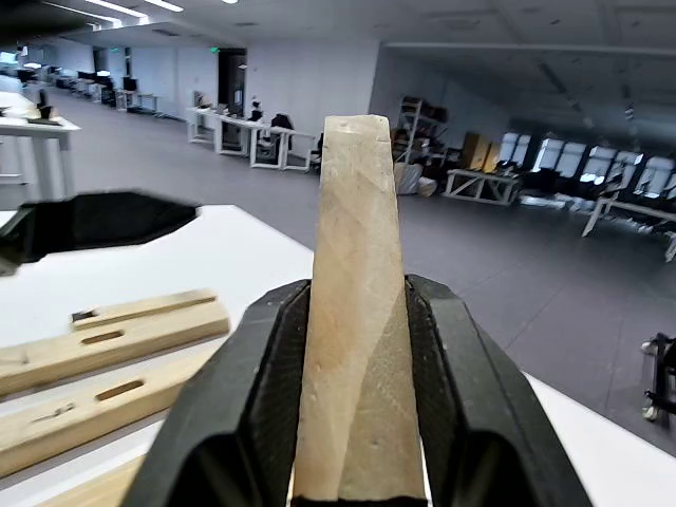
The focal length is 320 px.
(1) How far back from the lens is the spot at pixel [325, 407]? I need it in centimetres.
Solution: 7 centimeters
(2) Does the spot at pixel [142, 420] appear deeper in the image than the spot at pixel [382, 405]? (yes/no)
Solution: yes
(3) What distance separates the spot at pixel [381, 236] from the camera? I need it in centimetres.
Solution: 10 centimeters
(4) The spot at pixel [453, 349] — depth? I need it in centimetres.
Solution: 6 centimeters
(5) Does the spot at pixel [160, 451] fall at a range of less than 3 centimeters from the camera? (yes/no)
Solution: no
